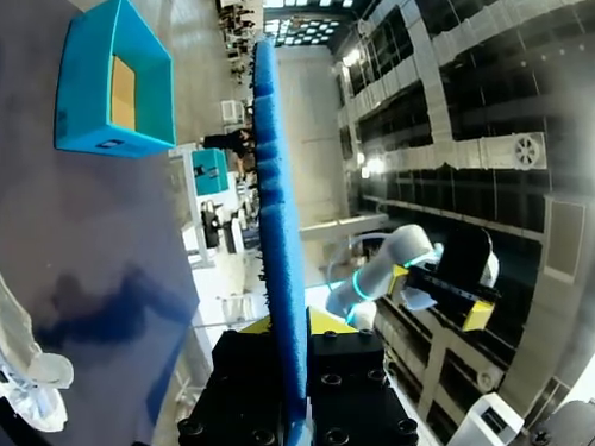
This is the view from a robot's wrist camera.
Which is closest to the camera between point (490,362) and point (229,93)? Tell me briefly. Looks like point (490,362).
I want the depth gap: how far behind point (482,62) is point (377,143)? Tell me briefly. Just about 4.25 m.
Please compare point (152,208) and point (427,126) and say which is nearer to the camera. Answer in a sentence. Point (152,208) is closer to the camera.
Find the distance between point (412,31) and the camera. Tell me briefly. Approximately 4.61 m.
Tell me the distance between point (377,143) and point (412,31). Tell me briefly. roughly 3.84 m
How far does point (427,126) sit from point (229,93)? Answer in a sentence. They're about 6.48 m apart.
